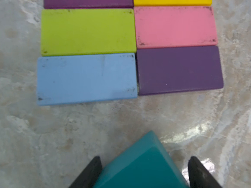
How much left-right adjustment before the fingers are lined up with the teal triangular prism at pixel (143,176)?
The side-to-side move that centers the gripper on the teal triangular prism at pixel (143,176) is 0.1 centimeters left.
